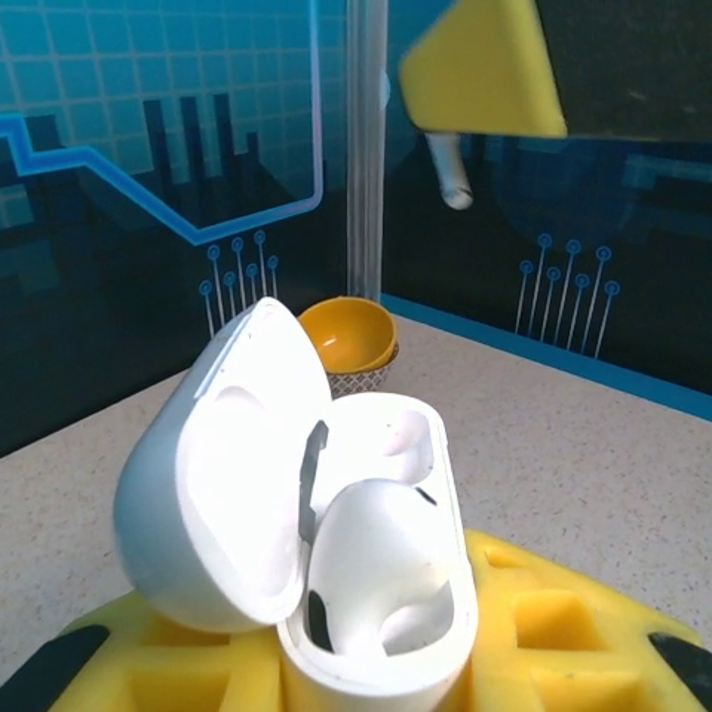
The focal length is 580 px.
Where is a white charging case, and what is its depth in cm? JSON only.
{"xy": [211, 548], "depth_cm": 4.9}
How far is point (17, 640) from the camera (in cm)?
38.0
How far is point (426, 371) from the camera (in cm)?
68.9
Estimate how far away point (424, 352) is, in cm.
72.9
